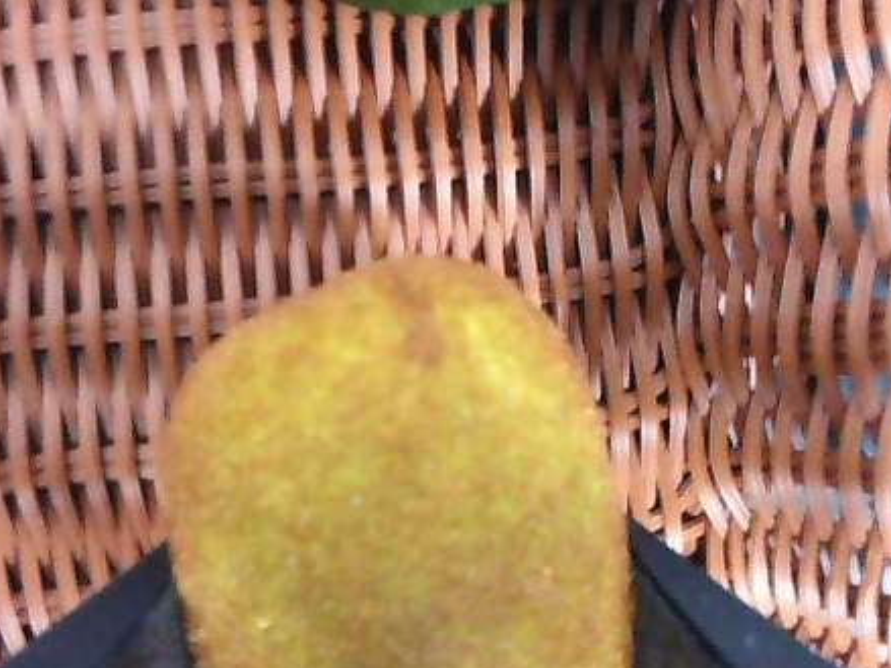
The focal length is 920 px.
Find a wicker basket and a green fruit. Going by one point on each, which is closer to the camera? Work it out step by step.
Wicker basket: pixel (61, 135), depth ≈ 14.3 cm
Green fruit: pixel (400, 555), depth ≈ 10.2 cm
Compare the depths: 10.2 < 14.3
Closer to the camera: green fruit
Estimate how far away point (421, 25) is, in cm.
14.3
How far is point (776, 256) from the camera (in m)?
0.13
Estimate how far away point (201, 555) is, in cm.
10.4
